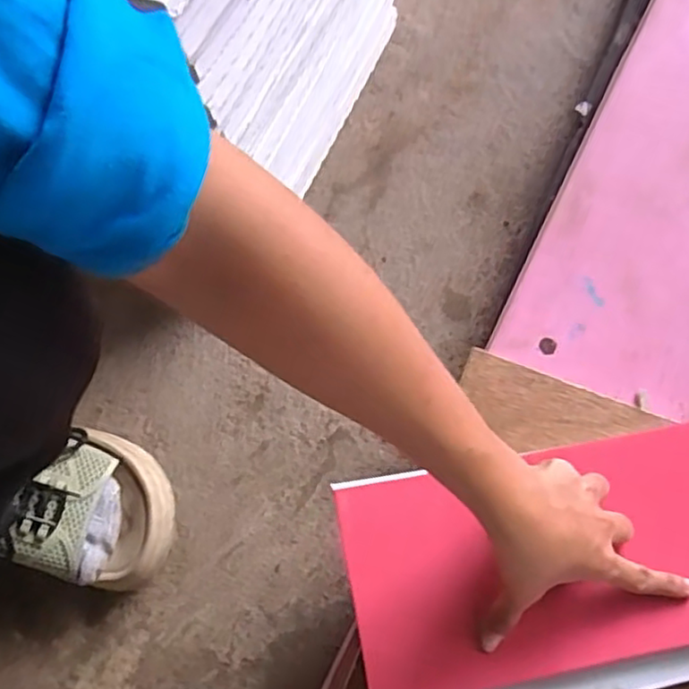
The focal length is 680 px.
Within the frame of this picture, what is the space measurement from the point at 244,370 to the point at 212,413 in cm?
4.5

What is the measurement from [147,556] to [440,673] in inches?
8.85

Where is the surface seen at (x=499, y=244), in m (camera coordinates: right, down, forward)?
(0.140, -0.089, 0.599)

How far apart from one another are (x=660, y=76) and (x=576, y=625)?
1.445 feet

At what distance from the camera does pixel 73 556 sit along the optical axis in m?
0.48

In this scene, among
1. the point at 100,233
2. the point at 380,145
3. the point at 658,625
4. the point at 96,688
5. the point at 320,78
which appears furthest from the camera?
the point at 380,145

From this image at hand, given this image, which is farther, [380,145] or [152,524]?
[380,145]

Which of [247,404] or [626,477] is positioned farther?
[247,404]

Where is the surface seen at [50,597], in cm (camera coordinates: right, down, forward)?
(-22.2, 19.2, 51.9)

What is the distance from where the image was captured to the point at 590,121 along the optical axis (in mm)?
554

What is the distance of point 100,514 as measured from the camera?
497 mm

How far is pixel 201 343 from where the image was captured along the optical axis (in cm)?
58.9

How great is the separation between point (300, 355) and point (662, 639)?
1.025 feet

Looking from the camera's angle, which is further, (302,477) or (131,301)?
(131,301)

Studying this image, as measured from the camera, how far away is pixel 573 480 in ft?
1.24

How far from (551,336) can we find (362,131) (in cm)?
27.9

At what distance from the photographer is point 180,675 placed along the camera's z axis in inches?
19.46

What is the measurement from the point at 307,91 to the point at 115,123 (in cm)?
39.0

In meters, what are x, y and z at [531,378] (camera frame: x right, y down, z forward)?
(0.135, 0.024, 0.479)

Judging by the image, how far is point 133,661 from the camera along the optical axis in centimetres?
50.1

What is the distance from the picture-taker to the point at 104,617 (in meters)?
0.51

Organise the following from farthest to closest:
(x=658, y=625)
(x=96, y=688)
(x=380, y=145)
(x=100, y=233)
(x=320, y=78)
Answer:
(x=380, y=145) > (x=320, y=78) > (x=96, y=688) > (x=658, y=625) > (x=100, y=233)

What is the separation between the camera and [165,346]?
587mm
